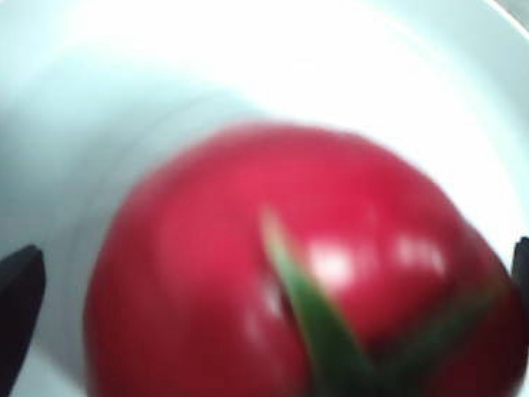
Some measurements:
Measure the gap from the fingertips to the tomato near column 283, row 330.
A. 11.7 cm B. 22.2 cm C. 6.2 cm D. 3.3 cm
D

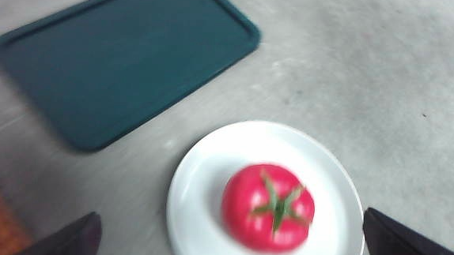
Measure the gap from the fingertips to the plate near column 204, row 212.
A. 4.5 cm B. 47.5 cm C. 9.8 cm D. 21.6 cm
D

